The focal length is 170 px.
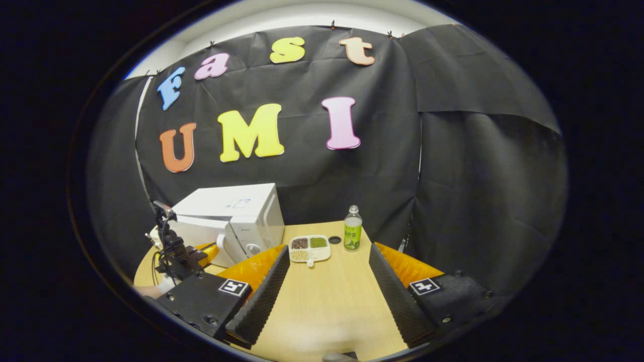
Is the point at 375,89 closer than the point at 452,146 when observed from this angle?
No

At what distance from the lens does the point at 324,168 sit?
2.662ft

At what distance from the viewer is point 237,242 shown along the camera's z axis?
39.7cm

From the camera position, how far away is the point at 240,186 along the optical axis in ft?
2.150

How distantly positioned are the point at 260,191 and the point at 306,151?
0.336 m

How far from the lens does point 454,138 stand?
0.544 metres

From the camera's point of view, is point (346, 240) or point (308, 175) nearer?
point (346, 240)

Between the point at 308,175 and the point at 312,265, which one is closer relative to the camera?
the point at 312,265

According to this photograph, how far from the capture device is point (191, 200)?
507 mm

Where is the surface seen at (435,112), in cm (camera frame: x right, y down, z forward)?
(57.8, -42.9, 60.7)

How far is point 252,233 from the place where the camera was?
1.288 feet

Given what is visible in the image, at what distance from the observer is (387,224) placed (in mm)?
974

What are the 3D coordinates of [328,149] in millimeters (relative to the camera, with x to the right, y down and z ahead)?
(20, -201, 789)

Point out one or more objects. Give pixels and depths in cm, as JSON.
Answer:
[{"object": "divided dish", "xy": [309, 248], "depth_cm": 58.7}, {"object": "green-labelled bottle", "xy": [353, 235], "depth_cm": 52.8}, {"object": "tabletop", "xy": [322, 306], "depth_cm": 32.8}, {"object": "microwave oven", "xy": [231, 221], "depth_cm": 37.4}]

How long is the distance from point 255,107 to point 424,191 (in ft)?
3.533

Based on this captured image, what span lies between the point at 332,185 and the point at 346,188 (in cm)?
7.7

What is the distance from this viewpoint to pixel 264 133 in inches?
29.35

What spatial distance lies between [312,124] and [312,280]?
760 mm
